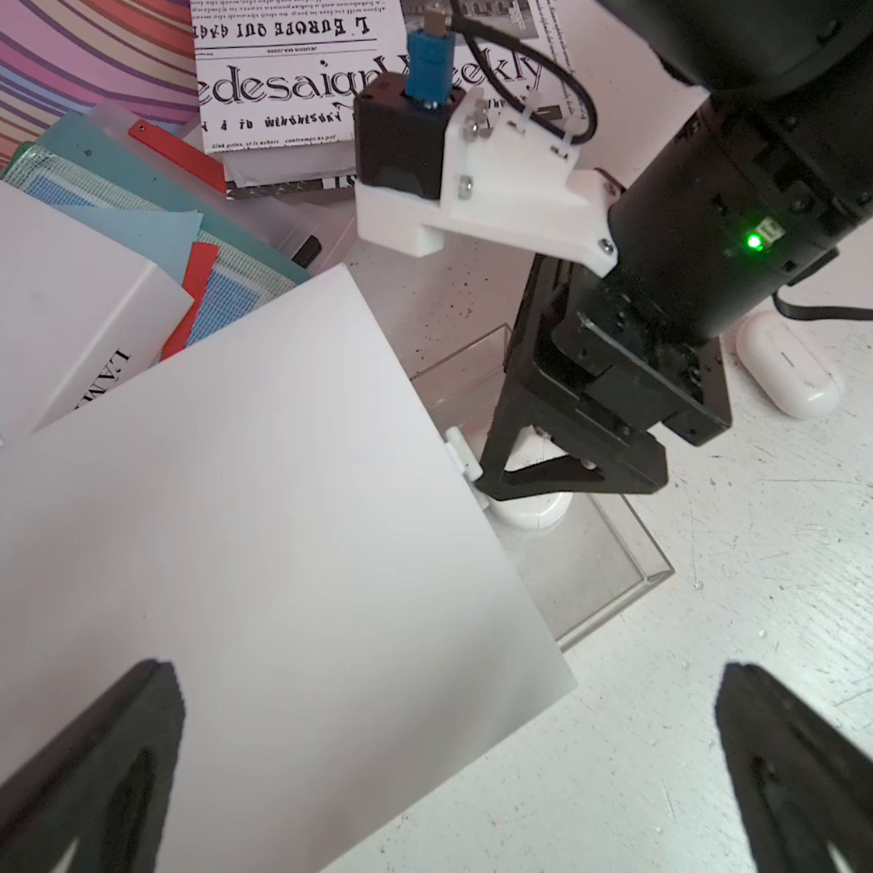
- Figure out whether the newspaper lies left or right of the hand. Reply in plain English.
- It's left for the newspaper.
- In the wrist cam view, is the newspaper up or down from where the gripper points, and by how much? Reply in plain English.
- Jog 14.9 cm up.
